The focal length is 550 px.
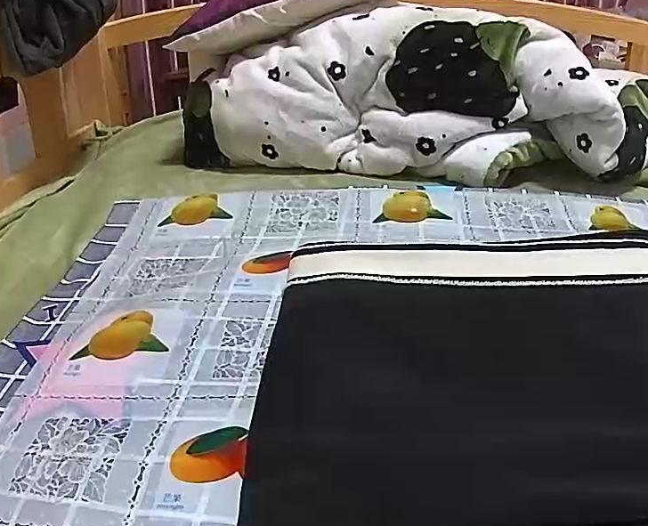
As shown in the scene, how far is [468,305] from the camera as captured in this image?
366mm

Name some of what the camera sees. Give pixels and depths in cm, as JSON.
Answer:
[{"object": "fruit-print cloth", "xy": [63, 441], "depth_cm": 33.3}, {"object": "black pants", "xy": [509, 415], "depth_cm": 28.3}, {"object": "rumpled white flowered quilt", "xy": [465, 94], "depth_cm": 66.4}]

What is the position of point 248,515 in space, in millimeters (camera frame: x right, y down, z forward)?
(-40, 121, 247)

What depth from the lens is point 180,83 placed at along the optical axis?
1802mm

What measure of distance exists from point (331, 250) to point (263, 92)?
0.383 meters

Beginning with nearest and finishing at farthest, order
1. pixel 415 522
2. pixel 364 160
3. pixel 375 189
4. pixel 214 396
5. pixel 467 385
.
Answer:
1. pixel 415 522
2. pixel 467 385
3. pixel 214 396
4. pixel 375 189
5. pixel 364 160

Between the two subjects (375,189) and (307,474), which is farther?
(375,189)

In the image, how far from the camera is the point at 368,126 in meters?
0.727

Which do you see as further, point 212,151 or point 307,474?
point 212,151

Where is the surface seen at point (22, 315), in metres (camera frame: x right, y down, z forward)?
(-0.302, 0.034, 0.490)

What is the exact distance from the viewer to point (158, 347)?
0.418 meters

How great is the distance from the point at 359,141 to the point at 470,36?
210 millimetres

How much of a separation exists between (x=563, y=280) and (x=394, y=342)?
0.134 metres

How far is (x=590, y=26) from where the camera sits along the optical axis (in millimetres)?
979

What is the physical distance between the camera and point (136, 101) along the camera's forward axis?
2.192m

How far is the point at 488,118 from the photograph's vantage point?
673mm

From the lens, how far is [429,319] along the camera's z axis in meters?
0.359

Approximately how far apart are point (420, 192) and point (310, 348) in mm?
327
